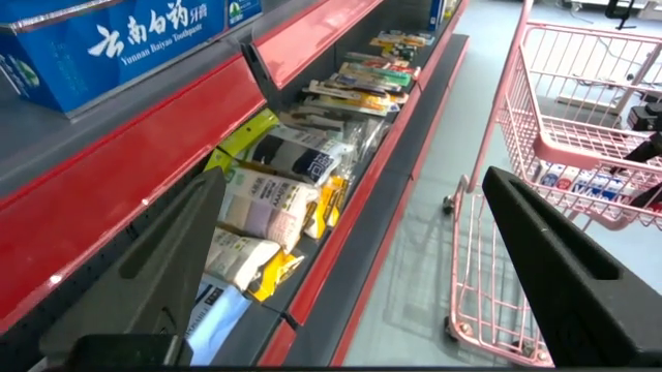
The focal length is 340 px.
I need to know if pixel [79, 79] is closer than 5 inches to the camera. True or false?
false

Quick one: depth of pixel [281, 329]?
about 21.0 inches

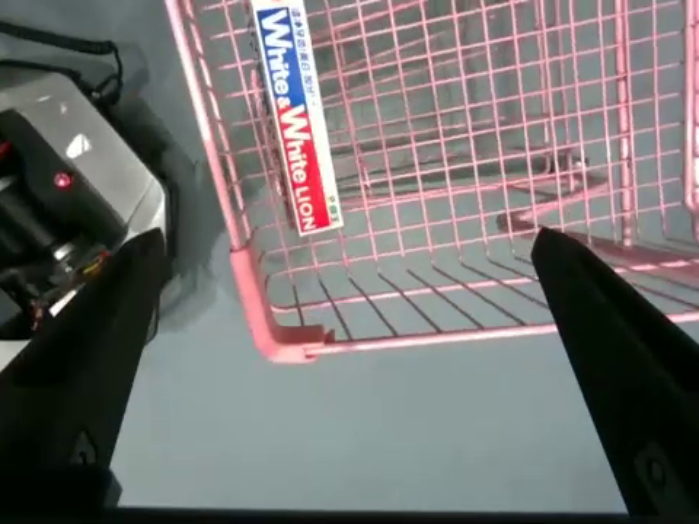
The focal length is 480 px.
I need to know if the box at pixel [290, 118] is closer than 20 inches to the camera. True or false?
true

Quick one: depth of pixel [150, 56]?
about 35.4 inches

